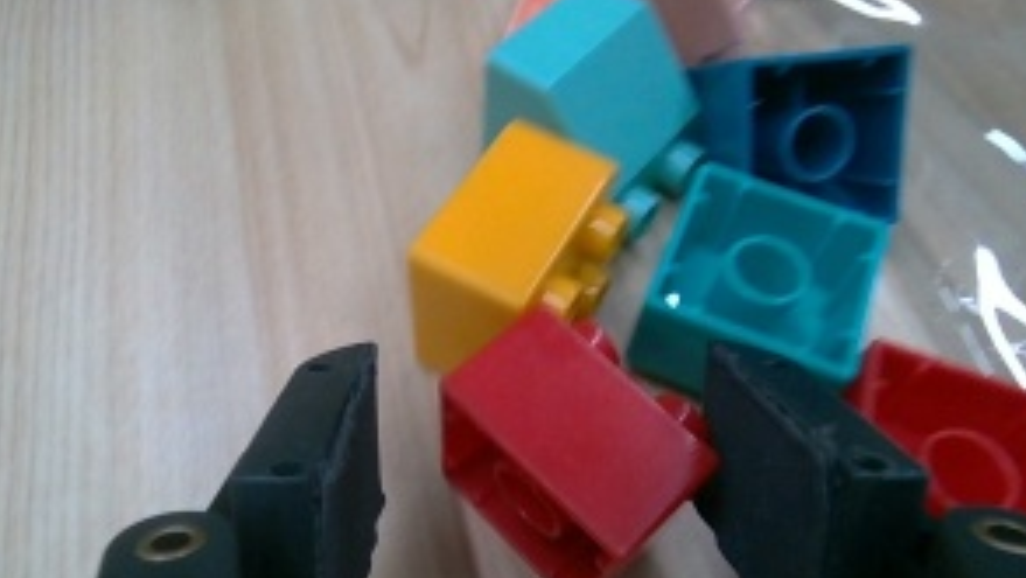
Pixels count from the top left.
Find an orange block. Give the pixel, then the depth in m. -> (505,243), 0.109 meters
Find a red block. Give the pixel, then the depth in m. -> (569,453), 0.080 meters
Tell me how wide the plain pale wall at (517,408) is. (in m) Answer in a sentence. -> I can't answer that: there isn't a plain pale wall in the photo.
